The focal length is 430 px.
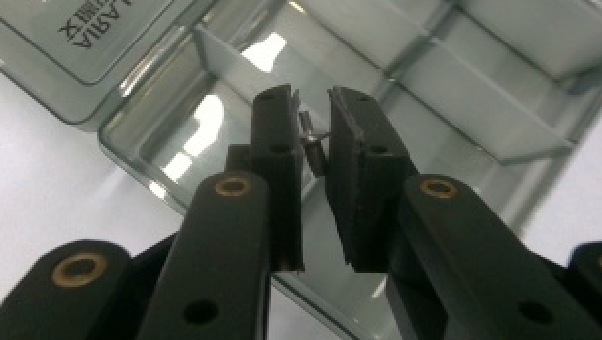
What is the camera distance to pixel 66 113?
0.15 meters

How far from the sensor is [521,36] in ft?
0.63

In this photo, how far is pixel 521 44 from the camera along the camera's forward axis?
195 millimetres

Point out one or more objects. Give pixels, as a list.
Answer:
- small metal screw [311,139]

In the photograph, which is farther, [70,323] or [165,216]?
[165,216]

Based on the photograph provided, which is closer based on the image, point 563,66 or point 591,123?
point 591,123

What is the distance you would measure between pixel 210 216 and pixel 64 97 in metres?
0.11

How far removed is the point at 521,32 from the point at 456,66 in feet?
0.20

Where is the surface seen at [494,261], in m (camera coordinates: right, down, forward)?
(0.028, 0.013, 0.063)

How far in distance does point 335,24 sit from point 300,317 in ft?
0.40

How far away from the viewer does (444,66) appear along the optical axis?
159 millimetres

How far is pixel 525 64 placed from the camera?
200mm

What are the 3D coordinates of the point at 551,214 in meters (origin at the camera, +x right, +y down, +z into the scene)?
(0.111, 0.020, 0.194)

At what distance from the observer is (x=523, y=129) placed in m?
0.16

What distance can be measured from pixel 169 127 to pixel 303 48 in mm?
67

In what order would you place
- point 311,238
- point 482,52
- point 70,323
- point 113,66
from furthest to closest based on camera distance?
point 482,52
point 311,238
point 113,66
point 70,323

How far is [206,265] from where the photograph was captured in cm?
6.1

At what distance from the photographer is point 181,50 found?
0.18 m
